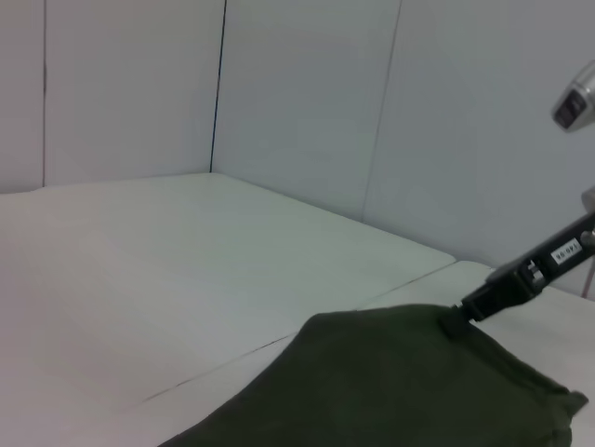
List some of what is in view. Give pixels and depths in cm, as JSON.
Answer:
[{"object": "dark vertical joint", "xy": [218, 84], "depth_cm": 111.8}]

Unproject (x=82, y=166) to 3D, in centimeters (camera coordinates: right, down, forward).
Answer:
(-34.8, -10.1, 95.0)

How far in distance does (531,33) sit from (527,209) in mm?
241

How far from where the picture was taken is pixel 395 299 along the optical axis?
2.253 ft

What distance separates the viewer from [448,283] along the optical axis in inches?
30.10

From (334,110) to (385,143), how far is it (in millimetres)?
114

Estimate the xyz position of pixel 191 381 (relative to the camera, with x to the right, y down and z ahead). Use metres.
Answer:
(-0.081, 0.127, 0.467)

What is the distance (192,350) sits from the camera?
1.681 feet

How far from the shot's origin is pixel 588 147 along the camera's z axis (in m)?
0.752

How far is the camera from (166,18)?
0.963 metres

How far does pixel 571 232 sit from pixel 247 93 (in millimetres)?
714

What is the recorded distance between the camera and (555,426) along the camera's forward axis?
465 mm

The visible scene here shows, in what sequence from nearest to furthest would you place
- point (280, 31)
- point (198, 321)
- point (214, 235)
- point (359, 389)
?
1. point (359, 389)
2. point (198, 321)
3. point (214, 235)
4. point (280, 31)

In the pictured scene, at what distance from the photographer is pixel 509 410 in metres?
0.475

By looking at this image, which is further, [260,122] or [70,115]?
[260,122]

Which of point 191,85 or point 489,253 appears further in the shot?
point 191,85

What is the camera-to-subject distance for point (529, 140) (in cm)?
79.6

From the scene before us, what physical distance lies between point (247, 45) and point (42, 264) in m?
0.605
